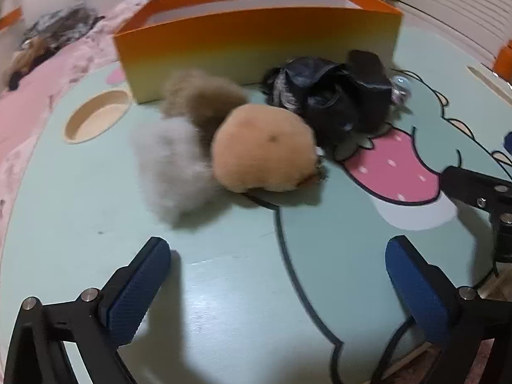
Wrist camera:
Tell me how wide the tan fur ball seen at <263, 146> is. [cm]
5.2
Which is closest to the camera between the round hollow seen at <97, 114> and the tan fur ball seen at <263, 146>?
tan fur ball
What depth does the camera see the orange box seen at <236, 32> at? [cm]
16.5
